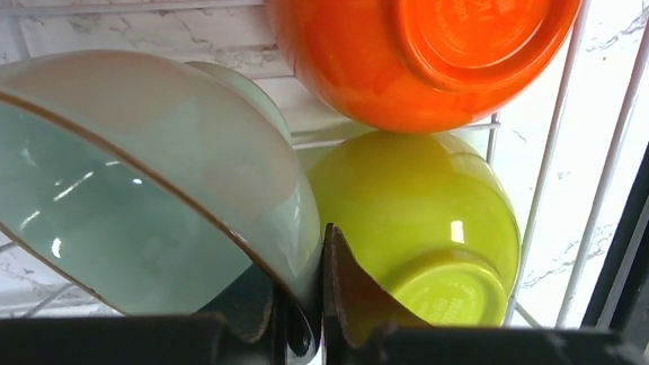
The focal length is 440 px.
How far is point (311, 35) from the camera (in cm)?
14.1
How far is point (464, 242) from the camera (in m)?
0.158
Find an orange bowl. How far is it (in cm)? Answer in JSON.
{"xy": [415, 16], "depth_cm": 11.4}
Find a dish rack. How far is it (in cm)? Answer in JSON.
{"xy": [566, 159], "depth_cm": 24.1}
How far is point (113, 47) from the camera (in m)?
0.183
